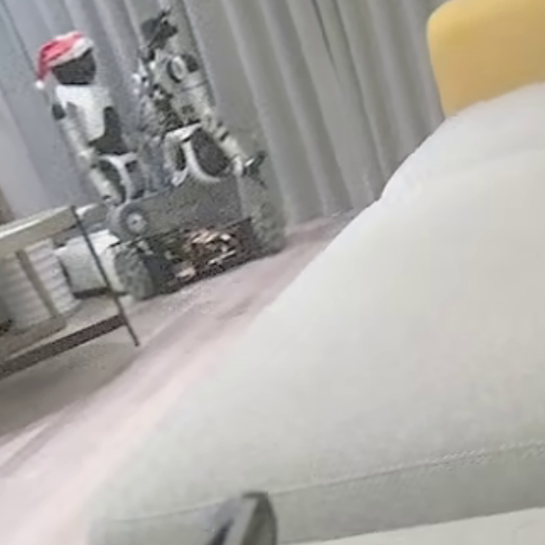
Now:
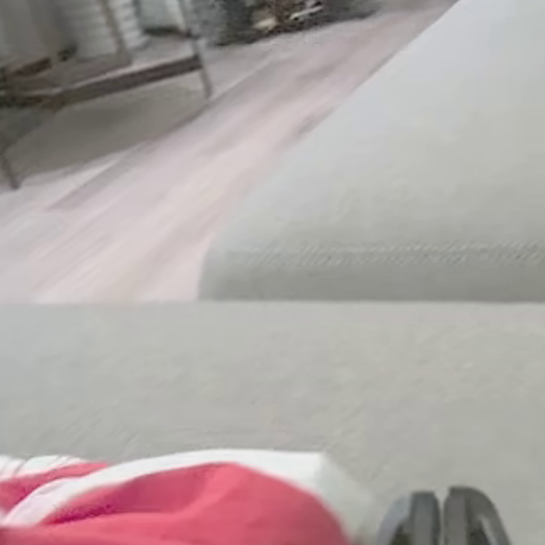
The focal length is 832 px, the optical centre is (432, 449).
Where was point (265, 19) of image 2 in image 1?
[185, 269]
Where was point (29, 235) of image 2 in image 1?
out of view
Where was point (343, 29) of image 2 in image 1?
[258, 266]
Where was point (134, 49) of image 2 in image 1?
[66, 314]
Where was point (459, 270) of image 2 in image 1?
[314, 506]
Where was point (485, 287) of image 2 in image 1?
[339, 517]
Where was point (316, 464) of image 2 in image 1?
out of view
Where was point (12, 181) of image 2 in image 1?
out of view
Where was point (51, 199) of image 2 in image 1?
out of view
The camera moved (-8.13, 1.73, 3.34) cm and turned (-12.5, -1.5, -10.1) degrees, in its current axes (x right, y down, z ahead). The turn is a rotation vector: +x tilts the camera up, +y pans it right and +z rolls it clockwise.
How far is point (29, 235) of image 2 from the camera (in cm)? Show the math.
In image 1: out of view, so can't triangulate
Estimated depth ≈ 170.4 cm
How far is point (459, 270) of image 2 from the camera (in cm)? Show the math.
In image 1: (314, 506)
Lens distortion: small
Without the rotation = (314, 506) rotated by (12.5, 1.5, 10.1) degrees = (343, 305)
Shift in x = 343 - 459 = -116 px
Pixels from centre = 343 - 432 = -89 px
Depth = (focal length · move right - pixels from centre · move ahead) / shift = (832 · (-8.13) - (-89) · 3.34) / (-116) = (-6764.16 - (-297.26)) / (-116) = -6466.9 / (-116) = 55.7 cm
